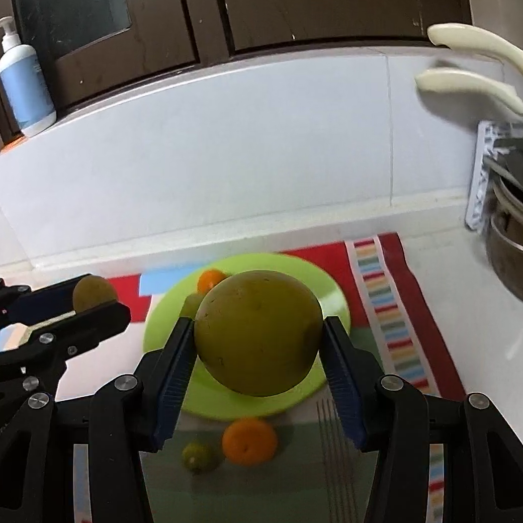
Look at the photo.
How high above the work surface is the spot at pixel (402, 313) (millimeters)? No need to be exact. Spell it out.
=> Zero millimetres
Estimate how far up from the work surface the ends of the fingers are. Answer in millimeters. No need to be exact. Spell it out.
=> One hundred sixty-two millimetres
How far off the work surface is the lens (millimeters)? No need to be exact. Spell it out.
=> Two hundred sixty-four millimetres
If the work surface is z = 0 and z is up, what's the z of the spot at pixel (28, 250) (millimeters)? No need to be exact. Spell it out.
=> Seventy-six millimetres
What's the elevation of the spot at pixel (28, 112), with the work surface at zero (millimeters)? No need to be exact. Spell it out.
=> Two hundred eighty-three millimetres
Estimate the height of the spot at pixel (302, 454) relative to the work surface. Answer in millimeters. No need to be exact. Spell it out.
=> Zero millimetres
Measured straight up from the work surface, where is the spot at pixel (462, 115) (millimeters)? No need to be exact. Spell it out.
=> One hundred sixty-eight millimetres
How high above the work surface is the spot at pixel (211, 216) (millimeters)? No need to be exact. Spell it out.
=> Seventy-three millimetres
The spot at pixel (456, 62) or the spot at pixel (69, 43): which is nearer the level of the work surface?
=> The spot at pixel (456, 62)
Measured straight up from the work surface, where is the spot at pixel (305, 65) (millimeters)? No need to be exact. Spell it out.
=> Two hundred forty millimetres
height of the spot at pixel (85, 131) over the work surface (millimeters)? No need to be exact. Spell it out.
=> Two hundred twenty-six millimetres
